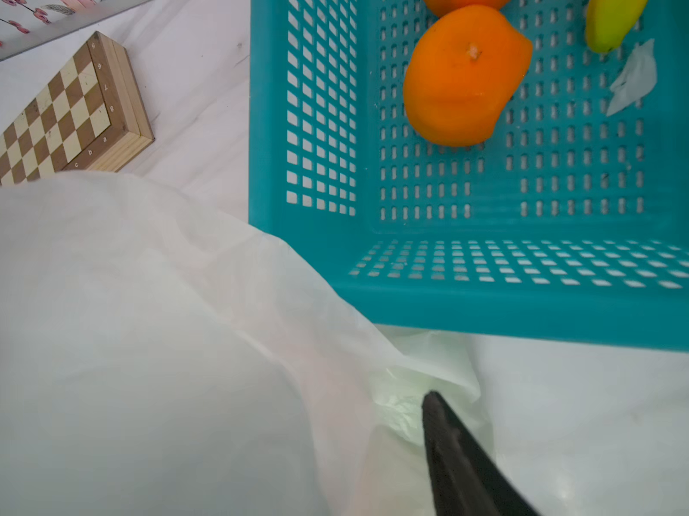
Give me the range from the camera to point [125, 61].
The depth is 12.5 inches.
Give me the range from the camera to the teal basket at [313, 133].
The depth is 7.0 inches.
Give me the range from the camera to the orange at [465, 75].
The depth is 6.3 inches.
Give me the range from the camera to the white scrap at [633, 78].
The depth is 6.7 inches.
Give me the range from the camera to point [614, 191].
The depth is 7.1 inches.
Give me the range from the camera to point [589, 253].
The depth is 6.0 inches.
